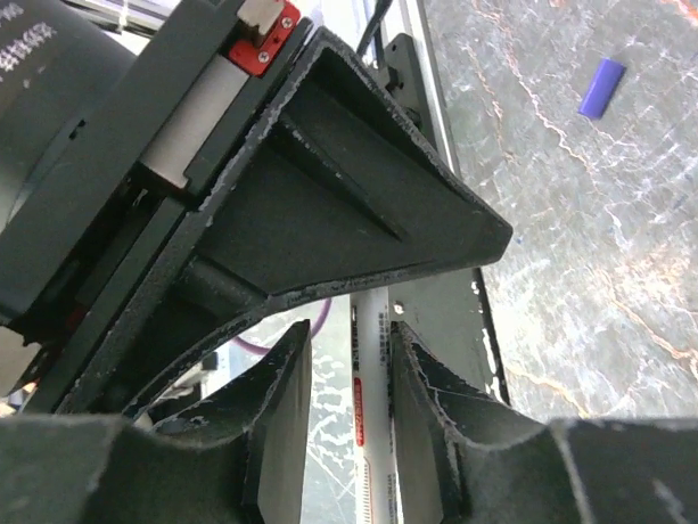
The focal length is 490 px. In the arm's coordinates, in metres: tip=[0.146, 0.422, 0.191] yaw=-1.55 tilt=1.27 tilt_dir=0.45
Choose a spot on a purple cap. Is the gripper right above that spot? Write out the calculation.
Purple cap: at (608, 74)
Spot straight below the gripper: (630, 339)
Gap right in the image ≈ 0.006 m (as if seen from straight overhead; perspective puts the point's pixel left of the landing spot)
Gap up in the image ≈ 0.145 m
Image right, in the arm's axes = (cos(yaw), sin(yaw)) = (cos(-1.55), sin(-1.55)) = (0.021, -1.000)
Image up, in the arm's axes = (-sin(yaw), cos(yaw)) = (1.000, 0.021)
Move = gap right * image right + gap up * image up = 0.006 * (0.021, -1.000) + 0.145 * (1.000, 0.021) = (0.145, -0.003) m
Target = tip + move = (0.146, 0.422) + (0.145, -0.003) = (0.291, 0.419) m
Distance to move = sqrt(0.145^2 + (-0.003)^2) = 0.145 m
Lined up (within 0.02 m)? 0.145 >= 0.02, so no
